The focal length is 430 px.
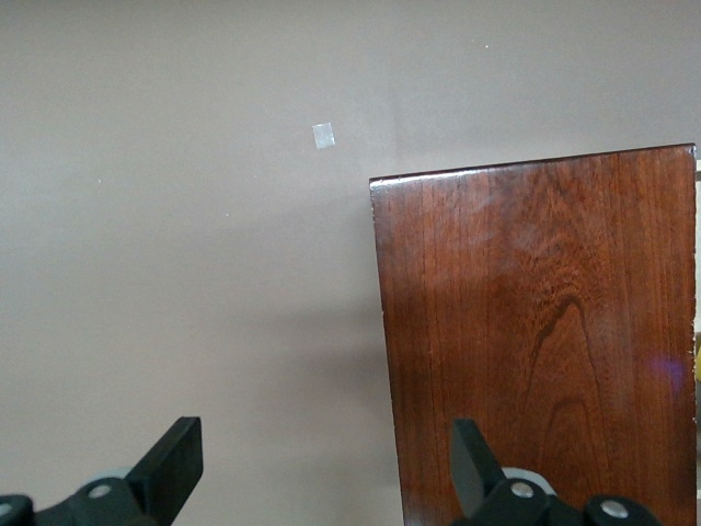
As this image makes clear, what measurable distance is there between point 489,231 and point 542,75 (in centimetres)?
29.7

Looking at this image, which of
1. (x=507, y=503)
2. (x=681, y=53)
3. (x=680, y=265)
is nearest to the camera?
(x=507, y=503)

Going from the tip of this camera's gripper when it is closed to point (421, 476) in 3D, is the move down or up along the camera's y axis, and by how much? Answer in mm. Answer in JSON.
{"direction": "down", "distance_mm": 125}

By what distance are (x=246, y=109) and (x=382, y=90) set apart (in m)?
0.177

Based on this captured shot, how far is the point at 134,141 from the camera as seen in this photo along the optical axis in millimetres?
565

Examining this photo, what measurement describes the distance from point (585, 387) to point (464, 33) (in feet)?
1.396

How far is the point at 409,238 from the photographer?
0.351 metres

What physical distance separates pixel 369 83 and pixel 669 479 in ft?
1.691

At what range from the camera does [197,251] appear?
58.1cm

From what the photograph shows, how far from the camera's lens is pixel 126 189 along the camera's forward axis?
575 millimetres

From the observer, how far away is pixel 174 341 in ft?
1.977

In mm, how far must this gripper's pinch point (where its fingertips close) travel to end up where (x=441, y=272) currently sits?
214

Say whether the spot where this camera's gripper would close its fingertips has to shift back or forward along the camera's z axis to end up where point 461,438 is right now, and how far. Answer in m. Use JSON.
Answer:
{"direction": "back", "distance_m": 0.032}

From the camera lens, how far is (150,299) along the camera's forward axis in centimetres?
59.6

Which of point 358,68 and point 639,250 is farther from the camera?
point 358,68

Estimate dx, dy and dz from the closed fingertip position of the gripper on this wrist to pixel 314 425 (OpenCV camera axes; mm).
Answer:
(-45, 164, 442)

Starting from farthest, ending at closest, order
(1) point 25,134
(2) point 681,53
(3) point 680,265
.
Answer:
1. (1) point 25,134
2. (2) point 681,53
3. (3) point 680,265

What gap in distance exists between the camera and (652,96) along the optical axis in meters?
0.514

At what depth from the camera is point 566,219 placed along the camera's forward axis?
0.340 metres

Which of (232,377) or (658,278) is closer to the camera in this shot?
(658,278)

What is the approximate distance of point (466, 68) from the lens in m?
0.524

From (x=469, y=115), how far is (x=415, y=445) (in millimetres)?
393

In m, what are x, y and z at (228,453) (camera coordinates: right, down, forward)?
(-0.185, 0.273, 0.622)

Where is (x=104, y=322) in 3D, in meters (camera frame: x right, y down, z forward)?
(-0.358, 0.079, 0.606)

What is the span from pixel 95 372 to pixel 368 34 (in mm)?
602

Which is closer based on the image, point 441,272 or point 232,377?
point 441,272

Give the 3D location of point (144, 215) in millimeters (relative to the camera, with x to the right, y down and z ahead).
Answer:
(-288, -72, 579)
